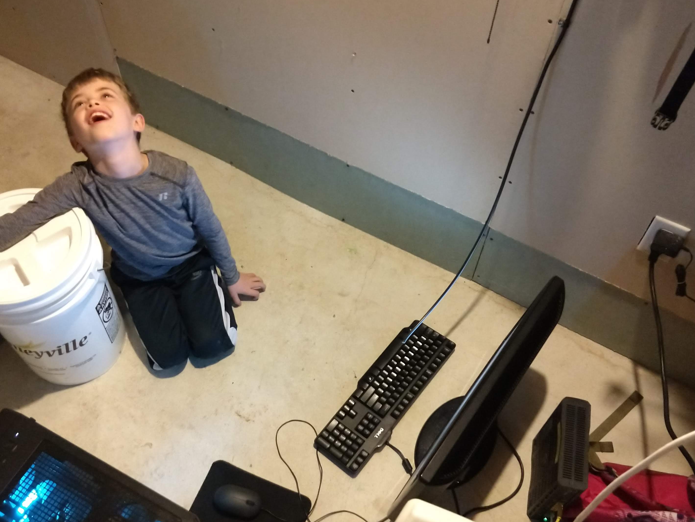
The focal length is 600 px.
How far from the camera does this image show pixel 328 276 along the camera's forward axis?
1.73m

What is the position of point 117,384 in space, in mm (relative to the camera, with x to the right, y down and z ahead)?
(-593, 316, 1514)

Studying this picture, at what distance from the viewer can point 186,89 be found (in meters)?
1.79

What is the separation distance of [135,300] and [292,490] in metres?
0.60

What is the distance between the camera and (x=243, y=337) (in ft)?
5.30

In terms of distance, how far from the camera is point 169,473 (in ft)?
4.56

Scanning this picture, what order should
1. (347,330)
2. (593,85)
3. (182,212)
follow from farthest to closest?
1. (347,330)
2. (182,212)
3. (593,85)

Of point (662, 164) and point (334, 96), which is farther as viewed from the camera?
point (334, 96)

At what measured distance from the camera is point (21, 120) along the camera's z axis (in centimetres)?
205

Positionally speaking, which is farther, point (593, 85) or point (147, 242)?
point (147, 242)

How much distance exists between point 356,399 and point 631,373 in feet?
2.37

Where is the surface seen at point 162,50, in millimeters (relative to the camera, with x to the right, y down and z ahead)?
(-535, -605, 1727)

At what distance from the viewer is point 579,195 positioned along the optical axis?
134 cm

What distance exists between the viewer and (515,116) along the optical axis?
50.6 inches

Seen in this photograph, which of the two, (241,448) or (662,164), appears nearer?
(662,164)

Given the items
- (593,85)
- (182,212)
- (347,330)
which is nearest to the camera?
(593,85)

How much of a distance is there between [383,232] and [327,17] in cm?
64

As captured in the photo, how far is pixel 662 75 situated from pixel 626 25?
0.36 feet

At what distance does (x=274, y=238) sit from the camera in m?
1.81

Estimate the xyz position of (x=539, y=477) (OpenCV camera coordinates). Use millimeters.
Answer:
(416, 470, 1325)

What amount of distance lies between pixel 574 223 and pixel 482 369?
1.44 feet

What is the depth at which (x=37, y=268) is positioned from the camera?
3.87 feet

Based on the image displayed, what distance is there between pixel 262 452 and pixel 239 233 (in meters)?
0.67
